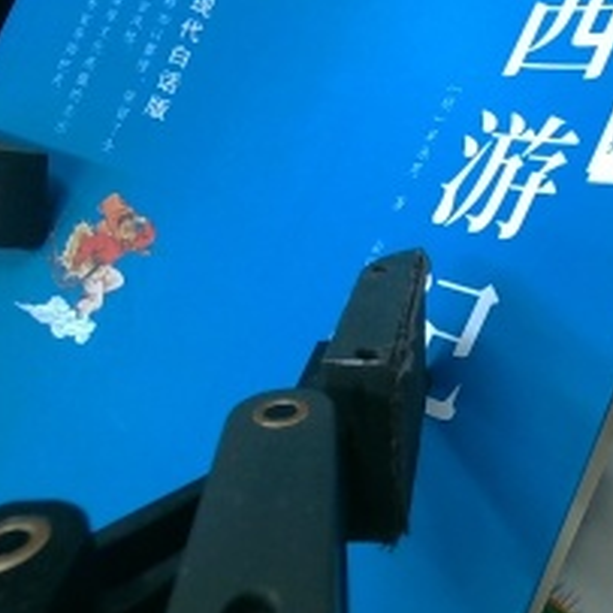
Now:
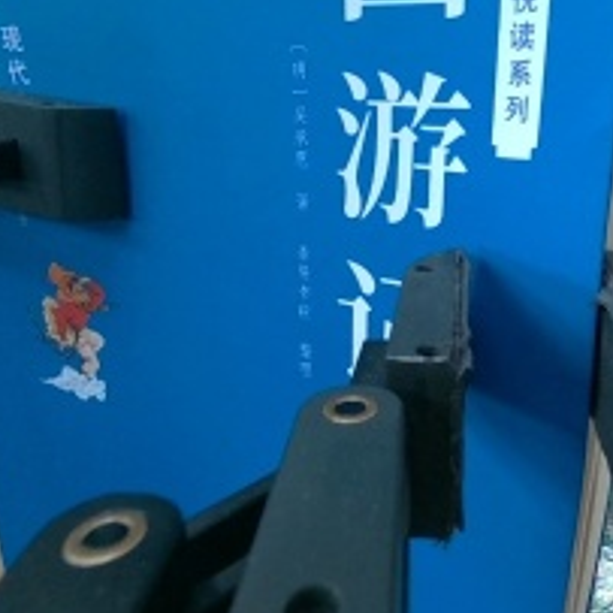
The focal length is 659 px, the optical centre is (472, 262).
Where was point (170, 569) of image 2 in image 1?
on the gripper
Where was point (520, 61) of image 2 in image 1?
moved
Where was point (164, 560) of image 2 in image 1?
on the gripper
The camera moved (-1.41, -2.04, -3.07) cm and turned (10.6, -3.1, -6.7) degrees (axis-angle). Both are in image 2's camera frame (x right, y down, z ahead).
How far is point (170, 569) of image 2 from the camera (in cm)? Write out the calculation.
In image 1: it moves with the camera, so can't triangulate
Depth by eye ≈ 5.4 cm
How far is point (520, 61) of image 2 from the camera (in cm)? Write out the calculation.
In image 1: it moved, so can't triangulate
Depth by eye ≈ 9.3 cm
